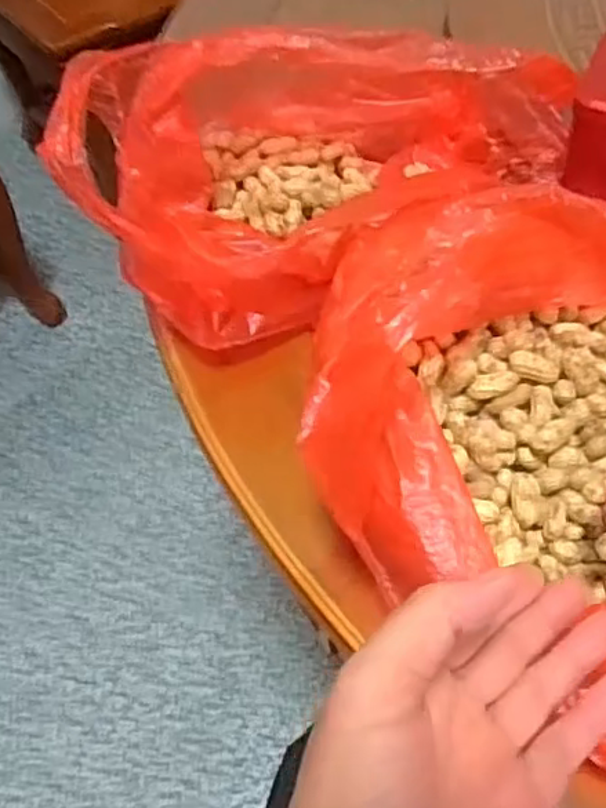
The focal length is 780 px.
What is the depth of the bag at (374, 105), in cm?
49.4
